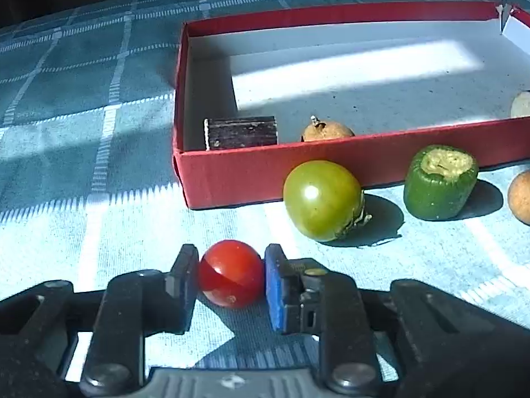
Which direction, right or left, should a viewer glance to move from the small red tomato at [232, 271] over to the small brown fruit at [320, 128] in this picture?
Right

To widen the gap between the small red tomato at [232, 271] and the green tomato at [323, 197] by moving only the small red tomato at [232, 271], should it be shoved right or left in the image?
Left

